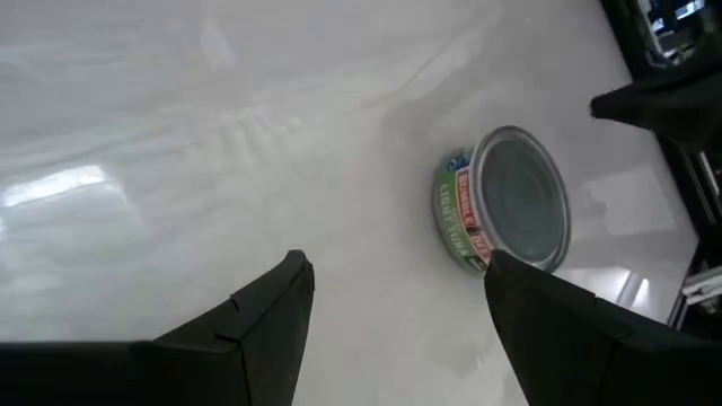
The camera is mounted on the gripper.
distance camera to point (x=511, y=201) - 7.8 inches.
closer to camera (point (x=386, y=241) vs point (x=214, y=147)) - Point (x=214, y=147).
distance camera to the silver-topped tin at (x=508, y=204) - 7.7 inches.
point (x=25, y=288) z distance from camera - 4.2 inches.
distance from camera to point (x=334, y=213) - 6.7 inches.
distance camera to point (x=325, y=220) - 6.6 inches.
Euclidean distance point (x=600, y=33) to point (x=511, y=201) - 14.3 inches.
